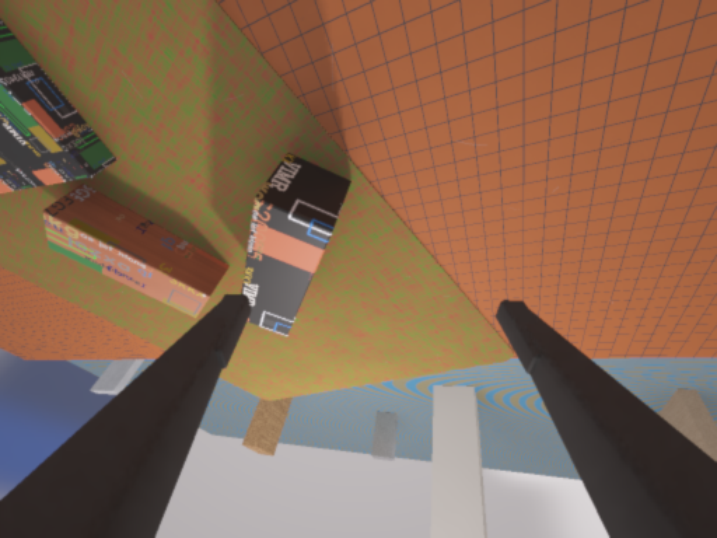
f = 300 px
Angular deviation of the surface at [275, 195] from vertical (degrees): 0
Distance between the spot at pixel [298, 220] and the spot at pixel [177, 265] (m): 0.139
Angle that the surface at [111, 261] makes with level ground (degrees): 0
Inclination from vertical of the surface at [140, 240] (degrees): 0
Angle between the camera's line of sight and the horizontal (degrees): 42
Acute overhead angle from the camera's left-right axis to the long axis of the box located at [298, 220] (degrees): 69
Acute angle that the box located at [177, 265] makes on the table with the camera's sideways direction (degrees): 37
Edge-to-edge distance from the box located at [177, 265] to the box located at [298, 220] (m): 0.027
